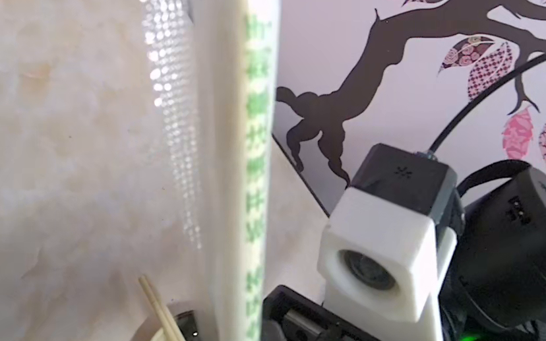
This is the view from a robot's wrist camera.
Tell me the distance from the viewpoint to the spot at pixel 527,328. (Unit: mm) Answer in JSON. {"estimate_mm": 253}
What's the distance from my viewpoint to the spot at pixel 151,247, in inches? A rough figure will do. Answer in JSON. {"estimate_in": 17}
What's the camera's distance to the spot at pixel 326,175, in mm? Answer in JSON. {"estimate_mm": 790}
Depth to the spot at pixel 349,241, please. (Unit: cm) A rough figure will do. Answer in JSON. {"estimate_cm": 15}
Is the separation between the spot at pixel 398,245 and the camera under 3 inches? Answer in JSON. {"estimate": false}
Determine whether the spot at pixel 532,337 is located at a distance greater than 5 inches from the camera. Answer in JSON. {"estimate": true}
